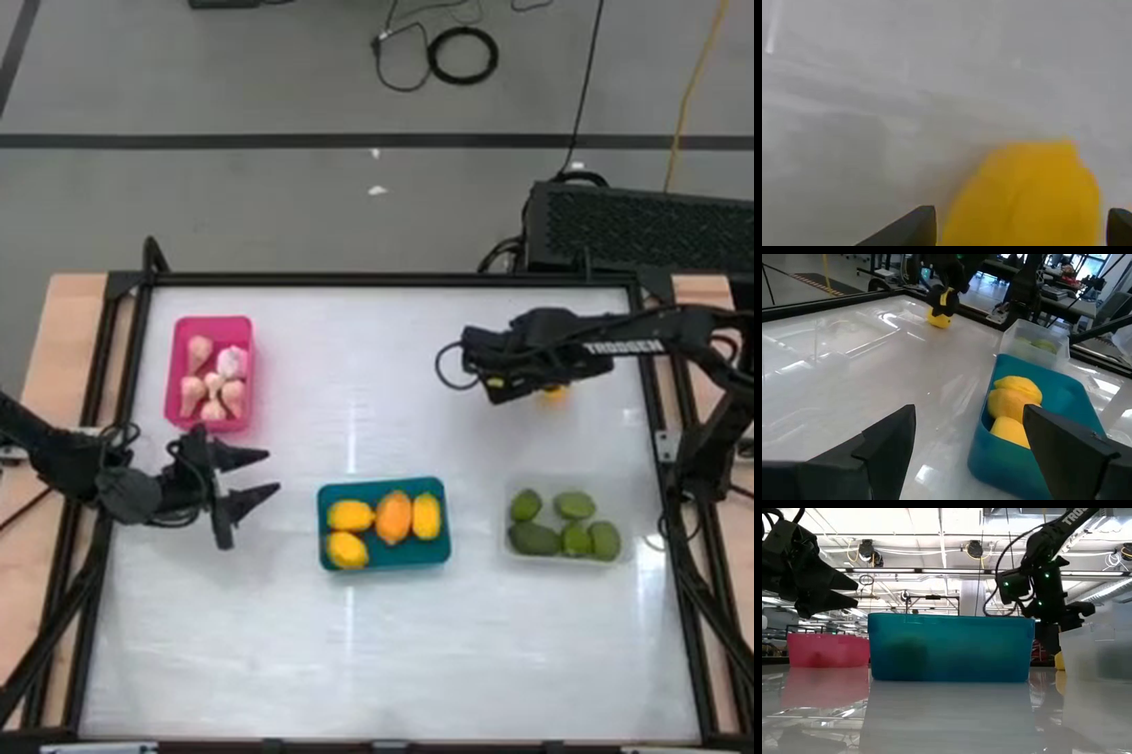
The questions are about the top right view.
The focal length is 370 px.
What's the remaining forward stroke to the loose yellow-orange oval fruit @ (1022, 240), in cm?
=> 0.5
